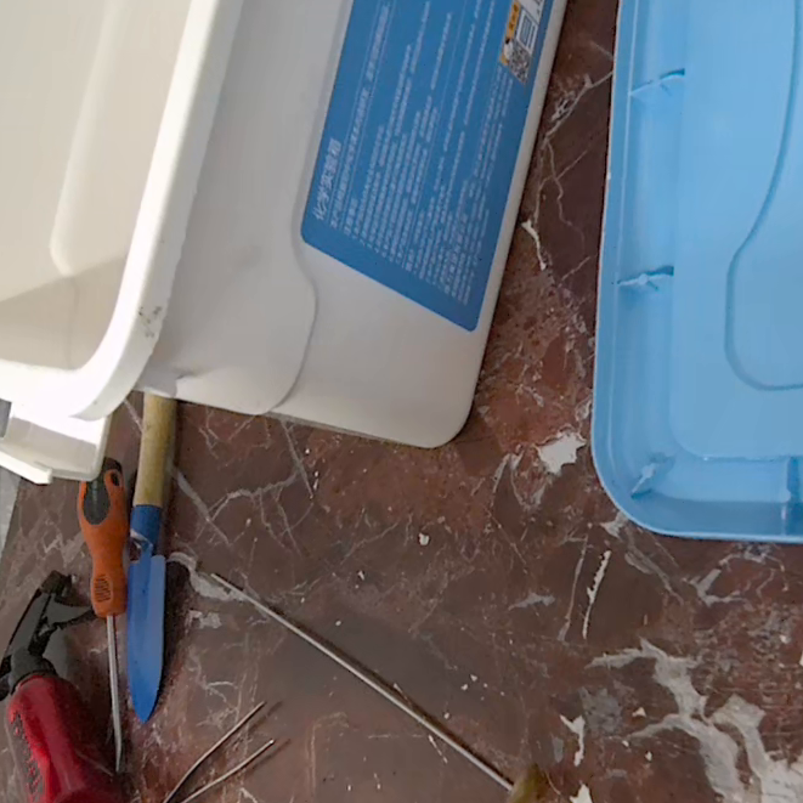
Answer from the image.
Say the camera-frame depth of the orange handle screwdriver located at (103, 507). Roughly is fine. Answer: Roughly 54 centimeters
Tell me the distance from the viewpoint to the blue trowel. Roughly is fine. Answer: Roughly 52 centimeters
